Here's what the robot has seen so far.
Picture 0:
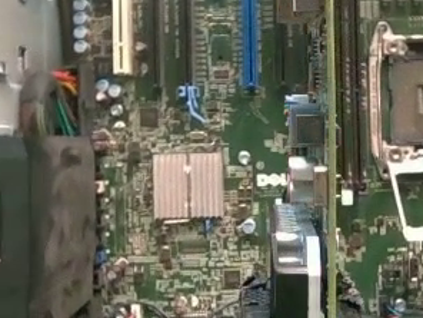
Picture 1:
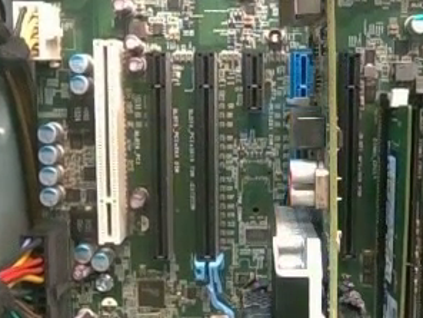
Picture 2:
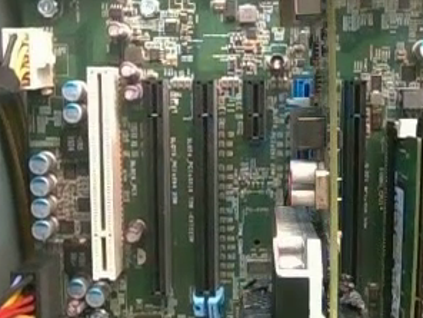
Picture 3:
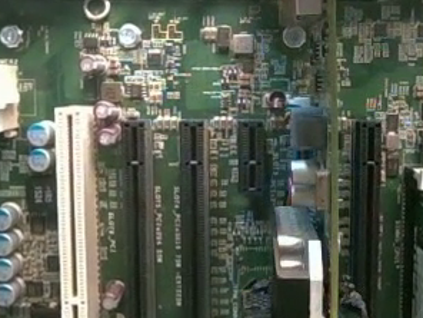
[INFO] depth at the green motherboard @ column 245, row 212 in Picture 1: 25 cm
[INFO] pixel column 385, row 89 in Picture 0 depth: 36 cm
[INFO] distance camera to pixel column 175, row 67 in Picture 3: 20 cm
